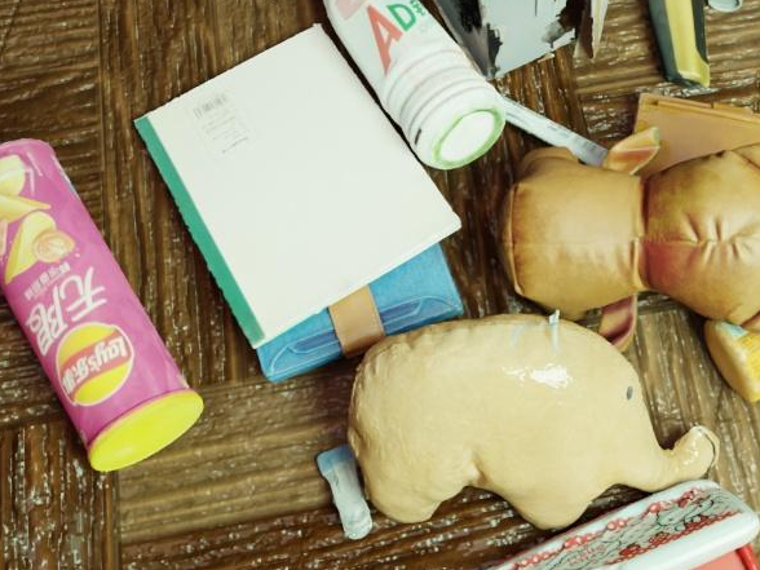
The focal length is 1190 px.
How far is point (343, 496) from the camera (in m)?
0.71
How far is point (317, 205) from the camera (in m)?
0.79
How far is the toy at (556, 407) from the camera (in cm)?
70.1
